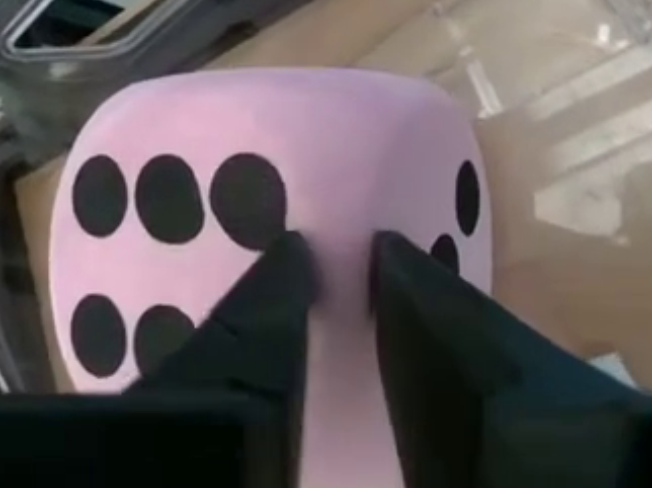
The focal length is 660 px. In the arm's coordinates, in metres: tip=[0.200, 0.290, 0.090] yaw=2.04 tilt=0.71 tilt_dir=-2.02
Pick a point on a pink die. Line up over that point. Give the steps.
Pink die: at (225, 158)
Going straight down, the gripper lands at: (325, 264)
Error right in the picture ≈ -0.018 m
Error up in the picture ≈ 0.019 m
Picture right, in the arm's axes = (cos(yaw), sin(yaw)) = (cos(2.04), sin(2.04)) = (-0.452, 0.892)
Picture up, in the arm's axes = (-sin(yaw), cos(yaw)) = (-0.892, -0.452)
Move = error right · picture right + error up · picture up = -0.018 · (-0.452, 0.892) + 0.019 · (-0.892, -0.452) = (-0.009, -0.025) m
Goal = tip + move = (0.200, 0.290) + (-0.009, -0.025) = (0.191, 0.265) m
Distance to move = √((-0.009)² + (-0.025)²) = 0.027 m
Lined up before the move (within 0.02 m)? 0.027 ≥ 0.02, so no
